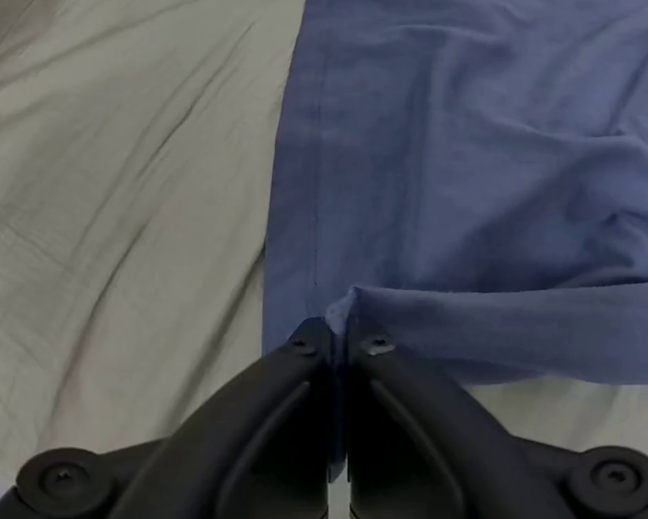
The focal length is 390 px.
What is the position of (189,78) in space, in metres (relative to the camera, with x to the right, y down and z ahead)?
(-0.075, -0.095, 0.188)

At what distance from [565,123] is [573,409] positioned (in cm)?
14.4

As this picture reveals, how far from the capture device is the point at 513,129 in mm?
171

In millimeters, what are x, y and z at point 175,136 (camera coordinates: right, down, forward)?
(-73, -57, 176)

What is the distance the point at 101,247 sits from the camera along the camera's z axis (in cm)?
15.6

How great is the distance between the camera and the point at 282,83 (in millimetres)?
186

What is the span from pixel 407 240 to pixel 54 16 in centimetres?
30.4

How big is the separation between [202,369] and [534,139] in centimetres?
18.1

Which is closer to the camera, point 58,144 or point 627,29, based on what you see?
point 58,144

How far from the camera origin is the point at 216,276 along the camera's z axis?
0.15m

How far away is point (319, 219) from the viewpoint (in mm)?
160

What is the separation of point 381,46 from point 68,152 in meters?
0.18

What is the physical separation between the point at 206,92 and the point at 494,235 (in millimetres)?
157

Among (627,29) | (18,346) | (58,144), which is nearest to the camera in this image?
(18,346)

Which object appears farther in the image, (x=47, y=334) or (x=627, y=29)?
(x=627, y=29)

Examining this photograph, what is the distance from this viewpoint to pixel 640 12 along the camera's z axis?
211mm

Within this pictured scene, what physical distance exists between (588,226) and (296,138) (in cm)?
14.6

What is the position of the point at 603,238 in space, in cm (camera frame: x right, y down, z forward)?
(13.2, -0.2, 15.7)

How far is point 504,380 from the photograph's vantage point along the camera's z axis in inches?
5.82

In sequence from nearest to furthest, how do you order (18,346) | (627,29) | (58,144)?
(18,346)
(58,144)
(627,29)

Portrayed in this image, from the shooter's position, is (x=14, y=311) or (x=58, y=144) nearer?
(x=14, y=311)

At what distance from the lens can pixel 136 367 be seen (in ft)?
0.46

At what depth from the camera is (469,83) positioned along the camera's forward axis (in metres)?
0.18
